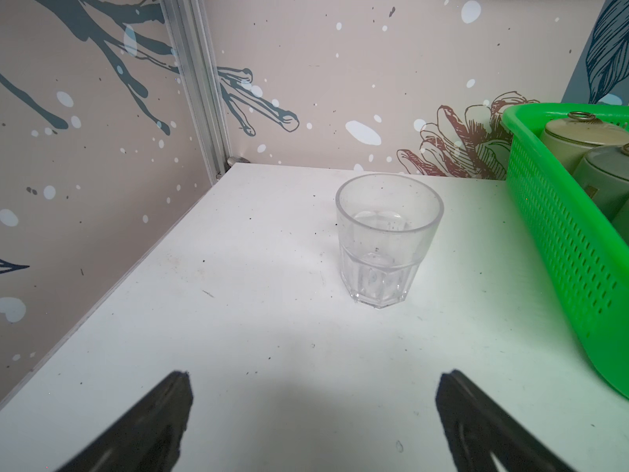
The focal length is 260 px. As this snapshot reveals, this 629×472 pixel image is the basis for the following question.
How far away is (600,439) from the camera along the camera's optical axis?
165 millimetres

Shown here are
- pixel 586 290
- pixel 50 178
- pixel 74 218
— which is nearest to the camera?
pixel 586 290

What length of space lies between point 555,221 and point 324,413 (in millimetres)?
249

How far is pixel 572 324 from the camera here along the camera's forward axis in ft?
0.707

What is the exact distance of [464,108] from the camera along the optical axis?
1.328 ft

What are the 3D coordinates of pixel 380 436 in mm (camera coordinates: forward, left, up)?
(170, -42, -119)

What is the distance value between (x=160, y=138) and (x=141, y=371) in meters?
0.306

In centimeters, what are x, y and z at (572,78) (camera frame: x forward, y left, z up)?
(36.2, -35.8, 20.5)

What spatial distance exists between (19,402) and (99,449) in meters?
0.217

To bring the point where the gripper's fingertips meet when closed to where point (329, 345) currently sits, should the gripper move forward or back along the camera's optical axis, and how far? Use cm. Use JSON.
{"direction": "forward", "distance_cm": 12.0}

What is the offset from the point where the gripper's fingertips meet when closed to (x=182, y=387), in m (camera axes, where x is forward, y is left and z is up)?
(-0.005, 0.045, 0.001)

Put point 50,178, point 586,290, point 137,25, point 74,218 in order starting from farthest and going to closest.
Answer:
point 137,25, point 74,218, point 50,178, point 586,290

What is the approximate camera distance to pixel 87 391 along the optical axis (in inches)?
7.72

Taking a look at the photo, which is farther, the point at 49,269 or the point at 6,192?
the point at 49,269

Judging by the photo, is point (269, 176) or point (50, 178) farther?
point (269, 176)

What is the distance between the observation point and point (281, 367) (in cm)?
20.4

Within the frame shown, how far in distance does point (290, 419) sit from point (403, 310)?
0.407ft

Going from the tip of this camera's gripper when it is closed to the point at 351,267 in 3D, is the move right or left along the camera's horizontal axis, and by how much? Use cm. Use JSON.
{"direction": "right", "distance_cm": 3.1}

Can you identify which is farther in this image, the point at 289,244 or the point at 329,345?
the point at 289,244

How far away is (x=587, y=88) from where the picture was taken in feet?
1.197

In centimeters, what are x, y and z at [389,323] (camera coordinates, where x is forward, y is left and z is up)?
(22.9, -6.5, -7.0)

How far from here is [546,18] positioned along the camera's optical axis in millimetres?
334

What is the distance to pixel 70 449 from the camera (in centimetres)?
17.0

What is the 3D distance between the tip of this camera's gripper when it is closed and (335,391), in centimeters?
11.0

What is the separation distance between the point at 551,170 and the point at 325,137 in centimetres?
32.5

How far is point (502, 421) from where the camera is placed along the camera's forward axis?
0.228ft

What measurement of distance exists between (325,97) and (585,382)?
43.2 centimetres
